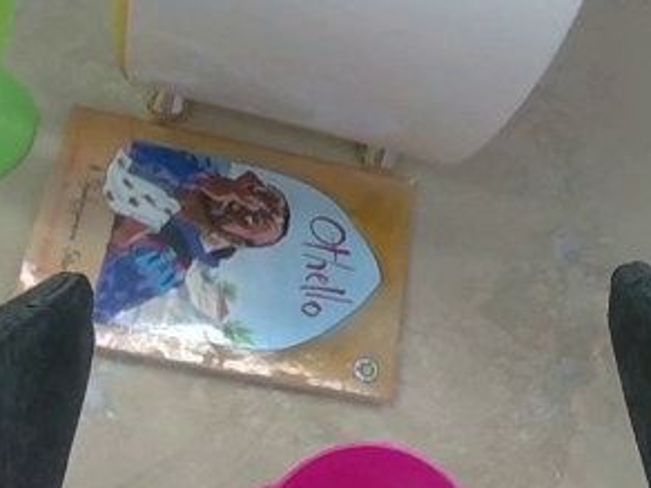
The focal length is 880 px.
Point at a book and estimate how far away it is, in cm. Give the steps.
Location: (244, 261)
Edges: (36, 219), (403, 293)
Size in the image = sqrt((403 - 36)^2 + (293 - 219)^2) = 374 px
Real size ≈ 19.8 cm
Distance from the camera = focal length * real size / size in the image = 880 * 19.8 / 374 = 46.6 cm
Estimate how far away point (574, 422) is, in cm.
48.6
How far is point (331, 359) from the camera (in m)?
0.459
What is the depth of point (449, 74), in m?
0.355
